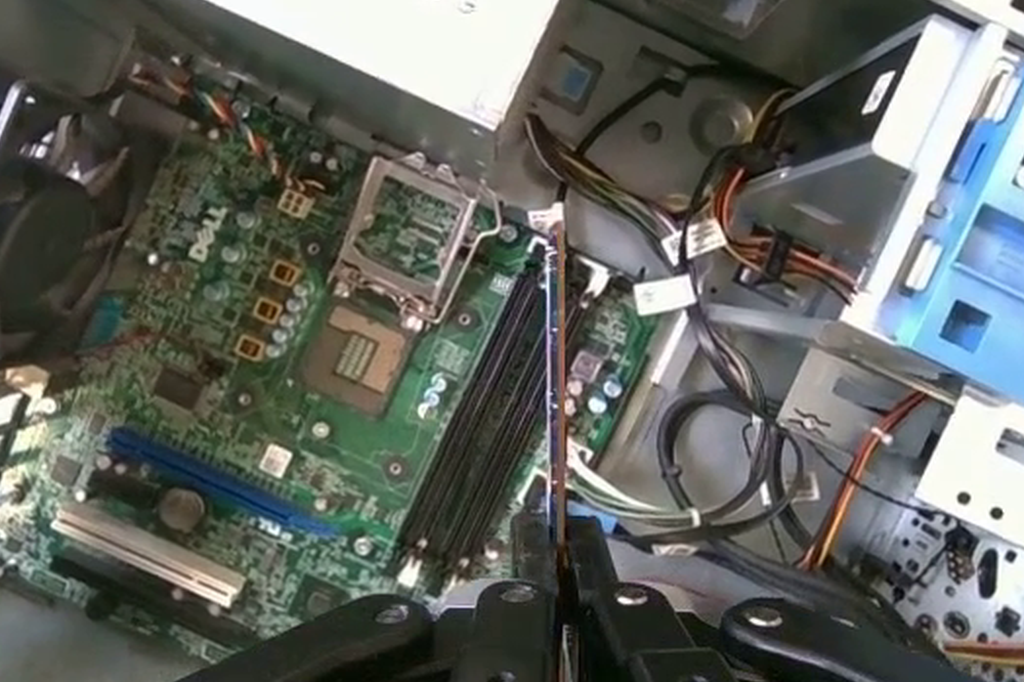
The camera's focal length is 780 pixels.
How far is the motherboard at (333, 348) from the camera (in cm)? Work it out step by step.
True size ≈ 24.8 cm
Edges: (195, 652), (420, 158)
Size in the image = √((420 - 195)² + (652 - 158)²) = 543 px
Depth = focal length × true size / size in the image = 780 × 24.8 / 543 = 35.6 cm
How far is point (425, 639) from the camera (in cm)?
10.5
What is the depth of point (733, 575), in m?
0.363
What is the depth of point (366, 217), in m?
0.333
